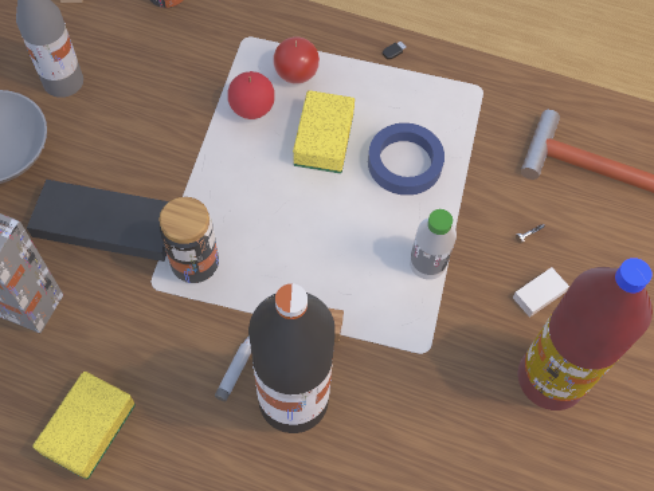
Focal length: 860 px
1. Depth to the spot at (x=188, y=467), please. Tell me briefly.
Estimated at 1039 mm.
2. Depth to the spot at (x=187, y=262), please. Tell me briefly.
Estimated at 1089 mm.
3. Depth to the sponge seen at (x=85, y=425), please. Tell me briefly.
Estimated at 1022 mm.
4. Depth to the jar seen at (x=190, y=239), please. Tell me briefly.
Estimated at 1043 mm.
5. Depth to the marker seen at (x=234, y=370), please. Tell me briefly.
Estimated at 1080 mm.
6. Depth to the spot at (x=309, y=401), please. Tell me briefly.
Estimated at 961 mm.
7. Please determine how far apart the jar seen at (x=190, y=239) and the spot at (x=187, y=262) are. Tell me briefly.
55 mm or so.
8. How much distance separates the camera from the spot at (x=416, y=191)? Answer in a sentence.
I'd say 1216 mm.
